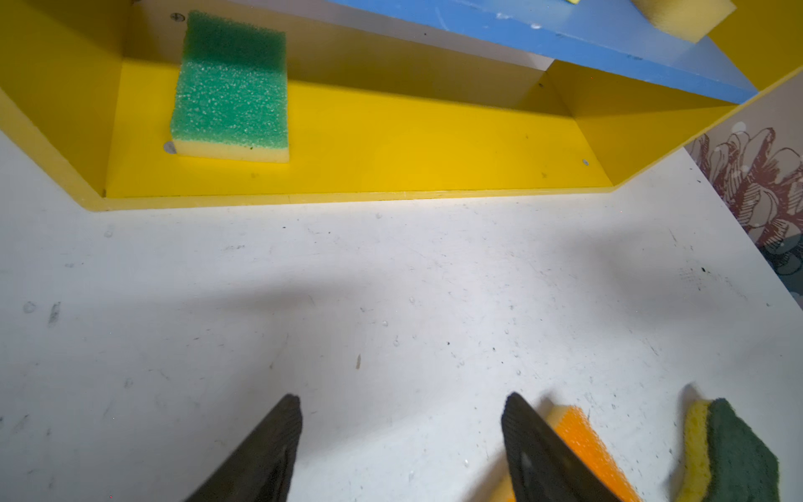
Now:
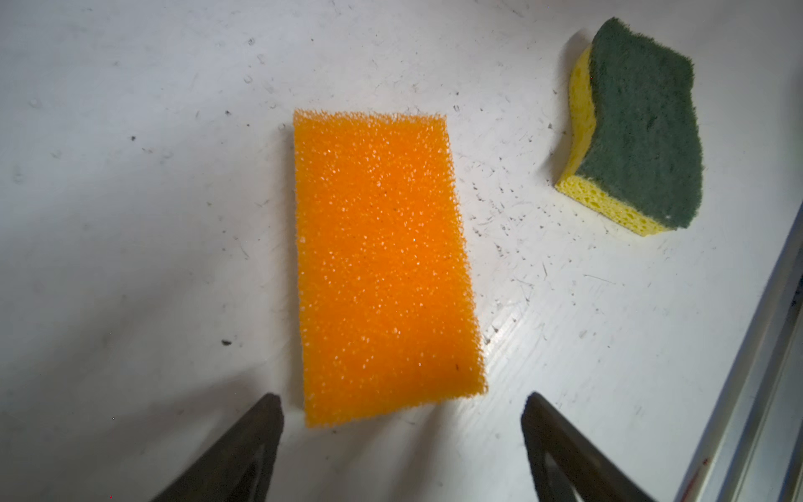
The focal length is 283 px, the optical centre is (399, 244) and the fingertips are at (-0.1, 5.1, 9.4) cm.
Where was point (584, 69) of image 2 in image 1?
[701, 424]
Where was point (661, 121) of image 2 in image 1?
[757, 501]
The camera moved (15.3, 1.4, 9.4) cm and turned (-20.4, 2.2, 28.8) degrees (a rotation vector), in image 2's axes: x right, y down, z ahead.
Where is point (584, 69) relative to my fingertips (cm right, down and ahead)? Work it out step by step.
Match in image 1: (701, 424)
Lens distortion: small
With the camera's turn undone = (701, 424) rotated by (20.4, -2.2, -28.8) degrees = (684, 163)
Disparity in x = 684 − 584 = 100 px
Pixels from centre = 684 − 399 = 285 px
Depth = (focal length × move right − pixels from centre × move ahead) ÷ disparity = (283 × 15.3 − 285 × 9.4) ÷ 100 = (4329.9 − 2679) ÷ 100 = 1650.9 ÷ 100 = 16.5 cm
Right of the camera ≈ 10.8 cm
Down from the camera ≈ -9.6 cm
Offset = (right, down, depth) − fingertips = (10.8, -9.6, 16.5) − (-0.1, 5.1, 9.4) = (10.9, -14.7, 7.1) cm
Between the fingers? no
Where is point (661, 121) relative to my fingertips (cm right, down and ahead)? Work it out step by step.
Match in image 1: (757, 501)
Lens distortion: small, but non-square pixels can throw off triangulation
Depth ≈ 15.8 cm
Right of the camera ≈ 14.6 cm
Down from the camera ≈ -6.5 cm
Offset = (right, down, depth) − fingertips = (14.6, -6.5, 15.8) − (-0.1, 5.1, 9.4) = (14.7, -11.6, 6.4) cm
Between the fingers? no
